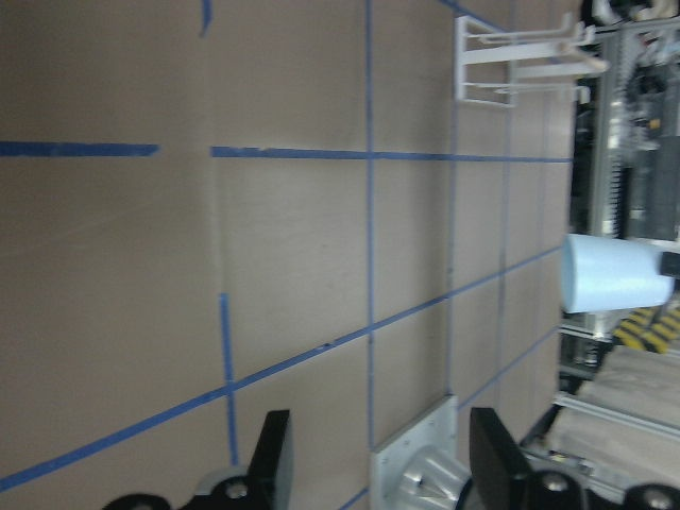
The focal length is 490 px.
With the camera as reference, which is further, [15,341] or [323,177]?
[323,177]

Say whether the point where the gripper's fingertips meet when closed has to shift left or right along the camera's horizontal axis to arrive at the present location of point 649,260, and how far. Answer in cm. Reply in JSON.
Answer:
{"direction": "right", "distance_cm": 29.8}

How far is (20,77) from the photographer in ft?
1.091

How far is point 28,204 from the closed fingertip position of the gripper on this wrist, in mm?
313

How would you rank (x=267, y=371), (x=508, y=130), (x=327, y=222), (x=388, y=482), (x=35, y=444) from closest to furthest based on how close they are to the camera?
1. (x=35, y=444)
2. (x=267, y=371)
3. (x=327, y=222)
4. (x=388, y=482)
5. (x=508, y=130)

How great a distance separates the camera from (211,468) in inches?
20.00

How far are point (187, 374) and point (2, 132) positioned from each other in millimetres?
253

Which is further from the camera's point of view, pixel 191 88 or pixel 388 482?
pixel 388 482

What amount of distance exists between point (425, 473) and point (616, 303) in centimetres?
44.5

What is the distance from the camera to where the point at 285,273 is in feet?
1.814

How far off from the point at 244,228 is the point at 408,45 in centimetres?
37.2

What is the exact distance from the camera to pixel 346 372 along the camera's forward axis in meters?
0.670

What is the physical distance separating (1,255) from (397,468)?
0.648 meters

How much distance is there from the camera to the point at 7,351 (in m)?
0.348

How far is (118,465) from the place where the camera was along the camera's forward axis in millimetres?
425

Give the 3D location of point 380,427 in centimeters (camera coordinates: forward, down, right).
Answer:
(75.2, 26.0, 5.8)

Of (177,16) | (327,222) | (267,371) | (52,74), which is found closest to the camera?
(52,74)

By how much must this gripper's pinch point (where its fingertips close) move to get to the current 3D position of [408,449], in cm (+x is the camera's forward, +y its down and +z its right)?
(64.7, 25.9, 9.5)

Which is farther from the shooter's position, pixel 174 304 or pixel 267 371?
pixel 267 371

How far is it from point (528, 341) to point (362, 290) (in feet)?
2.482

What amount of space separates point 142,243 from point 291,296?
19.3 centimetres

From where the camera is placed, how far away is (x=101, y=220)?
38.8 centimetres

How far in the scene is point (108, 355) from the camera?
1.334 feet

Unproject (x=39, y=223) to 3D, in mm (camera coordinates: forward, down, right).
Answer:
(353, -24, -218)

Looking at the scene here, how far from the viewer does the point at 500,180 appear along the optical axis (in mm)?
991

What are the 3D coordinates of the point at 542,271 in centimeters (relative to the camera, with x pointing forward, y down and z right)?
(127.9, 3.7, 51.8)

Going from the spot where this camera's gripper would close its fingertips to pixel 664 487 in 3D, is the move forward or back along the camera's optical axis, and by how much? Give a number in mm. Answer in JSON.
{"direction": "back", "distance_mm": 57}
